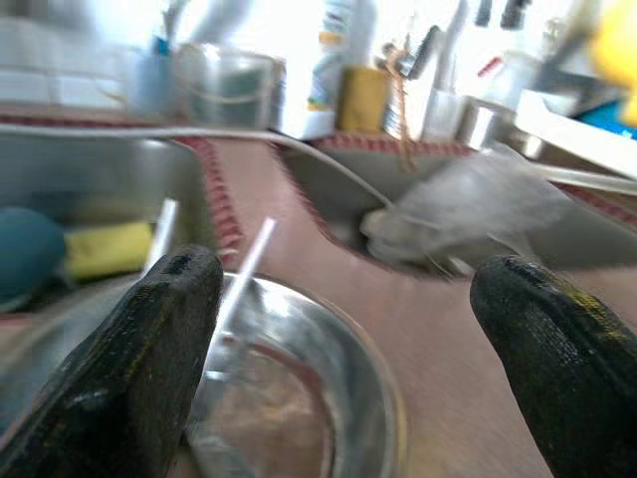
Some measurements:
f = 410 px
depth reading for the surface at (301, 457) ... 144 mm
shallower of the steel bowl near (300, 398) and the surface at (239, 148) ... the steel bowl near (300, 398)
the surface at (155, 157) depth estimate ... 459 mm
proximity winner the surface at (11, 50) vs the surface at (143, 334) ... the surface at (143, 334)
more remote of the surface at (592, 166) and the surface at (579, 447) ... the surface at (592, 166)
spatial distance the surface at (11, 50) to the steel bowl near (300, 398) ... 514 mm
